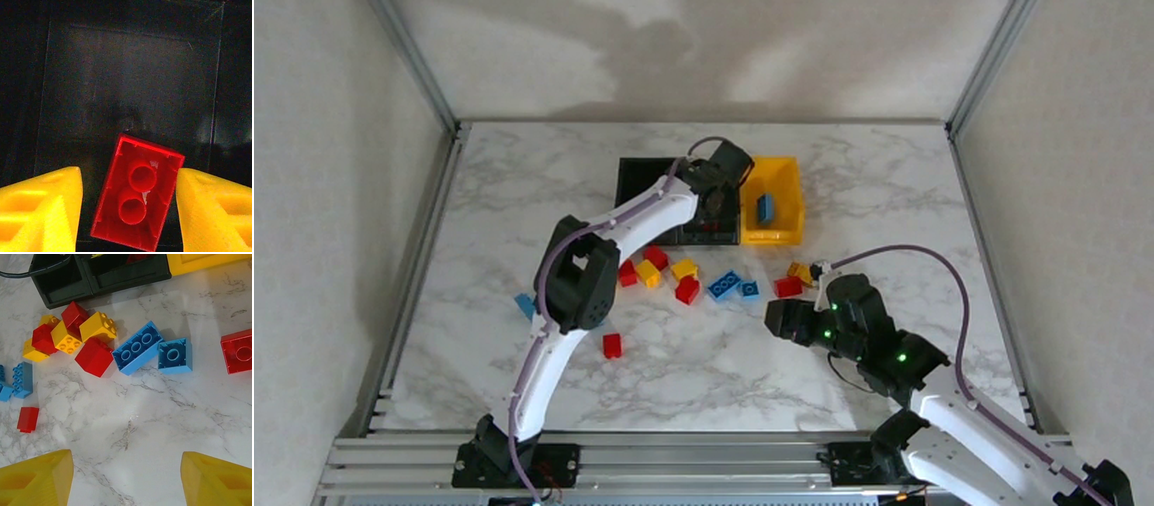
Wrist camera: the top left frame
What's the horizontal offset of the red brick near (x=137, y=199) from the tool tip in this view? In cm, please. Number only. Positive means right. +0.4
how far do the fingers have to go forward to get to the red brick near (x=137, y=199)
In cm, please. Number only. 0.5
